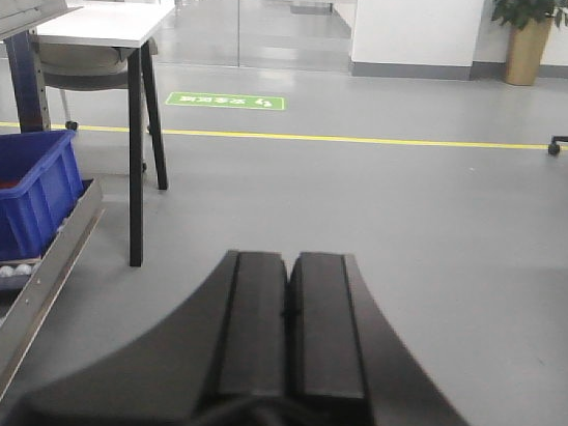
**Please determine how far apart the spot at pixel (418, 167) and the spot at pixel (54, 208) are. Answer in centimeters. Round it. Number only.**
182

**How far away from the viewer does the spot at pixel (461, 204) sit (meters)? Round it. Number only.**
2.20

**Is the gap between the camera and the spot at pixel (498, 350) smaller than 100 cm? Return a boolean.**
false

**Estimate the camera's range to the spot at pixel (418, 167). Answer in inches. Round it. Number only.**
100

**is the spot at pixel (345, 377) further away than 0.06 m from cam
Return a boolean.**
true

